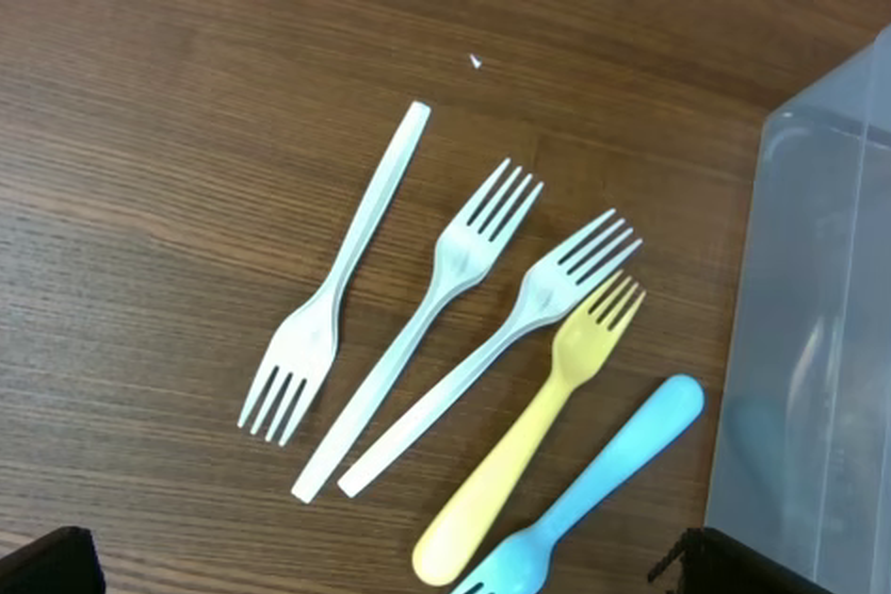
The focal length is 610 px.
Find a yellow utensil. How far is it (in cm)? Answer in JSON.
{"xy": [586, 338], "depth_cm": 27.6}
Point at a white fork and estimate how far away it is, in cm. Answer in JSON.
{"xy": [473, 238], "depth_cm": 27.5}
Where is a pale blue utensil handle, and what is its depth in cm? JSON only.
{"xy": [669, 412], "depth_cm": 27.6}
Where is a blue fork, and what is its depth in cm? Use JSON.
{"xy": [507, 577], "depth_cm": 24.9}
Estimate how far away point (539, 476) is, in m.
0.27
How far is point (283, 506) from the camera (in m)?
0.25
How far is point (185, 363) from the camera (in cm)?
24.9
